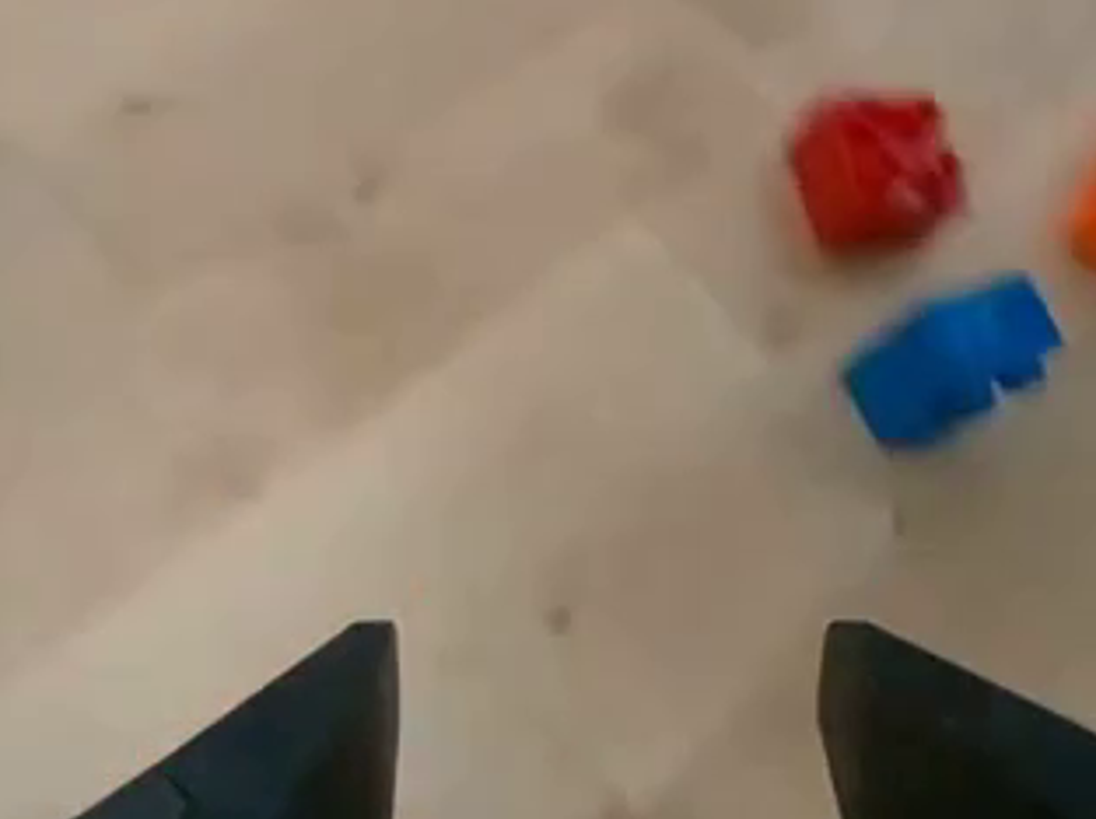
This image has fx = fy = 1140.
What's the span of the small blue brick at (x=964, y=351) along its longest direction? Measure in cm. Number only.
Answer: 4.3
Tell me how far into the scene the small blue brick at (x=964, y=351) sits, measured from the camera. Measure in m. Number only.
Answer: 0.233
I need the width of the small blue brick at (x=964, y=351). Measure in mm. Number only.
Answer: 25
